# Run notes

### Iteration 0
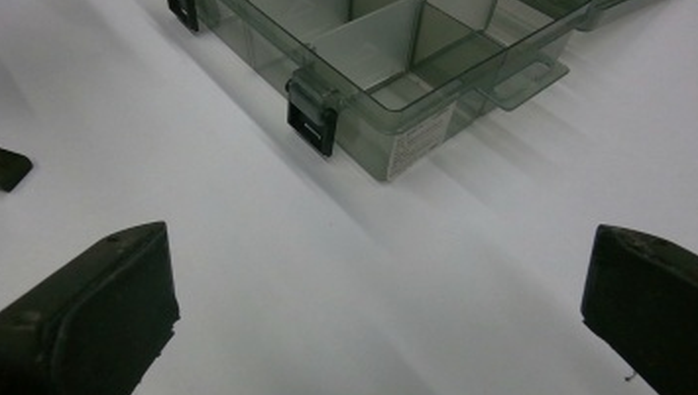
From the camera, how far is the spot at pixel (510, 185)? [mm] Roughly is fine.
Approx. 185 millimeters.

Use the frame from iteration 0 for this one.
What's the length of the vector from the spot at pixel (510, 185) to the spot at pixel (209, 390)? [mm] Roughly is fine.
Approx. 142 millimeters.

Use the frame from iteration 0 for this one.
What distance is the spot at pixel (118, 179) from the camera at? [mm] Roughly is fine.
Approx. 177 millimeters.


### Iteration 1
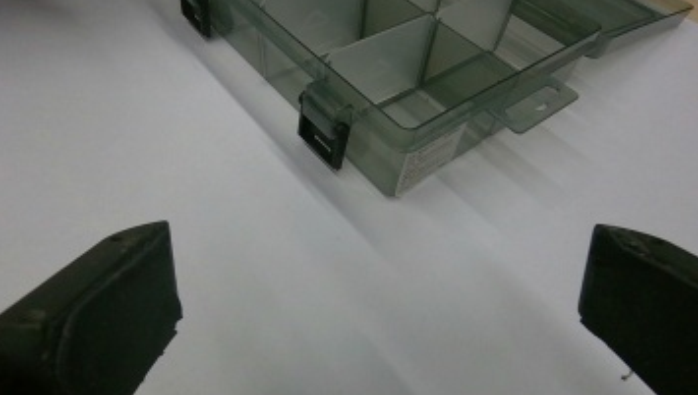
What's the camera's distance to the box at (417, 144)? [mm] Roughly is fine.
Approx. 154 millimeters.

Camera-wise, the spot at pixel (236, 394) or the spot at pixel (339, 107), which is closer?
The spot at pixel (236, 394).

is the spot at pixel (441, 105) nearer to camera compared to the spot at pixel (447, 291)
Nope.

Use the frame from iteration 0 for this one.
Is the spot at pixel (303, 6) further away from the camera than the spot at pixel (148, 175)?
Yep.


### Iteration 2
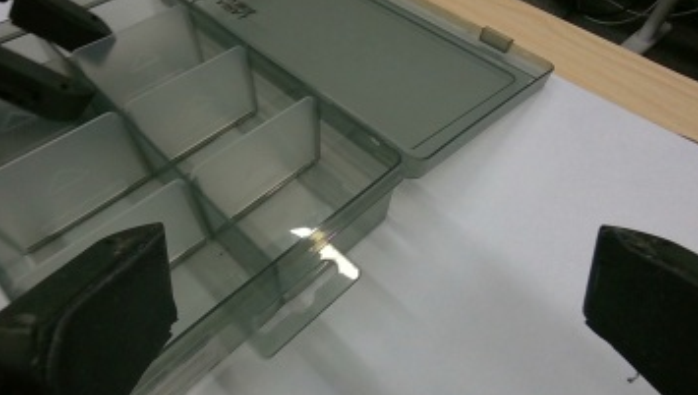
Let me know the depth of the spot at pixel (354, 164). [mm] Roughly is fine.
Approx. 190 millimeters.

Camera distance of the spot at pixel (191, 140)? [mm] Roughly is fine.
Approx. 211 millimeters.

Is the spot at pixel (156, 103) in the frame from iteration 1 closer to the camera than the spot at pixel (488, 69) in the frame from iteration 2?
Yep.


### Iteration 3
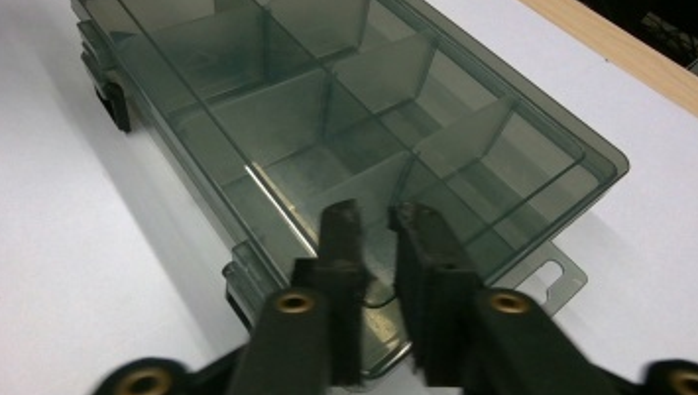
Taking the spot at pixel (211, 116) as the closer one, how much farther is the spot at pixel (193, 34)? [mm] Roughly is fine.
Approx. 34 millimeters.

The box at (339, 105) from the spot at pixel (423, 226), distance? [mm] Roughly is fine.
Approx. 94 millimeters.

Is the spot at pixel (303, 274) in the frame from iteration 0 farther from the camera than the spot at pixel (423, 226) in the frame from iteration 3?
Yep.

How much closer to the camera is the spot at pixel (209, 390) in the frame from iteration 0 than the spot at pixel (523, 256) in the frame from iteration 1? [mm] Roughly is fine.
41 millimeters.

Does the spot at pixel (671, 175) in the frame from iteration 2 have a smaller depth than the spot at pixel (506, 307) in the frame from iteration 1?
Nope.

